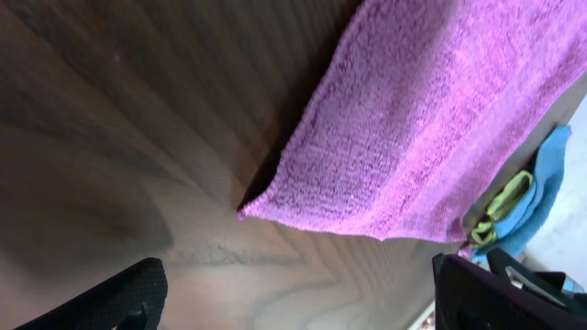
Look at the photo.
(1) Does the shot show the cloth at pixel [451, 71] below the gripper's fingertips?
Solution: no
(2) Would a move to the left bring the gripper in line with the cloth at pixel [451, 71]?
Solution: no
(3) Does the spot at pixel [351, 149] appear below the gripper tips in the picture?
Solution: no
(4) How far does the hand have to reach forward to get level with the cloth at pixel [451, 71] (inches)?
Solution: roughly 3.3 in
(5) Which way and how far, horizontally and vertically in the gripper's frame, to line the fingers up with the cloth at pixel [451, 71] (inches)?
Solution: right by 3.1 in, up by 1.9 in
